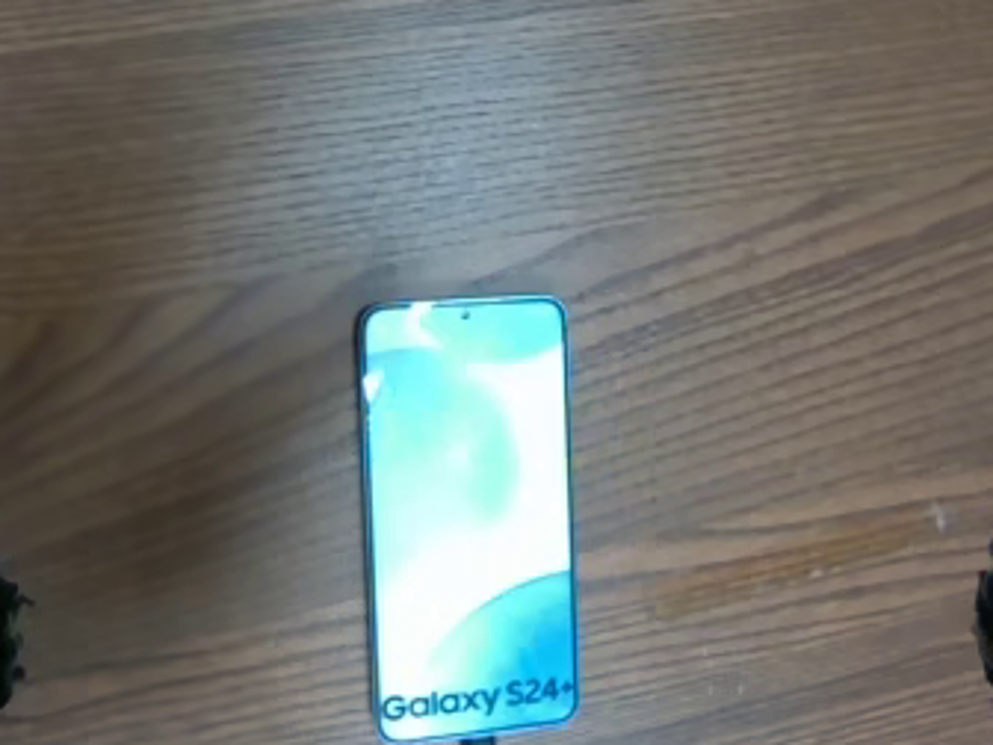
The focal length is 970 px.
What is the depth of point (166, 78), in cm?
33.2
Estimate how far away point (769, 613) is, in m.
0.376
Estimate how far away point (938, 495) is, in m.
0.390
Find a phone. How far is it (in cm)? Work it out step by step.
Location: (462, 371)
Opposite edges: (368, 523), (569, 514)
Apparent span = √((569 − 368)² + (523 − 514)²) = 201 px
Physical span ≈ 7.3 cm
Distance = focal length × physical span ÷ apparent span = 970 × 7.3 ÷ 201 = 35.2 cm
